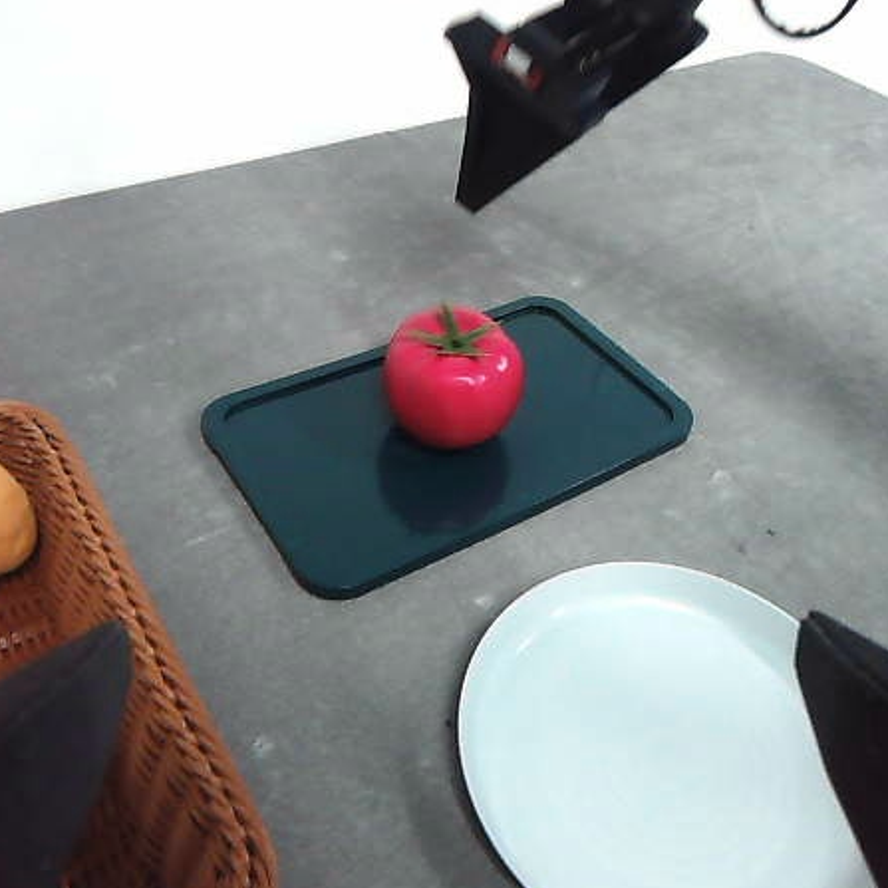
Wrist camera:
If this photo were rotated 180 degrees, which side would the plate at column 636, row 741 be on, right or left?

Left.

If this photo were rotated 180 degrees, would the plate at column 636, row 741 end up left of centre?

Yes.

